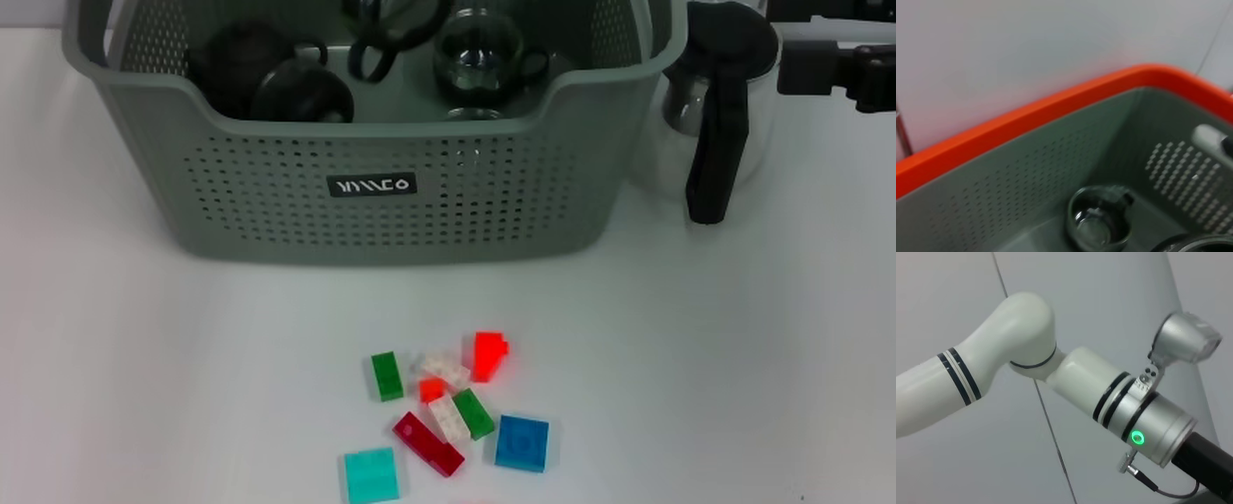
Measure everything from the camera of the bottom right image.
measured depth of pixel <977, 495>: 34.8 in
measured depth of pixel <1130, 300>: 34.7 in
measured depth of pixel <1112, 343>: 34.9 in
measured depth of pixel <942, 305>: 33.8 in
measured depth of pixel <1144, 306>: 34.8 in
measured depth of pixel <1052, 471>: 35.1 in
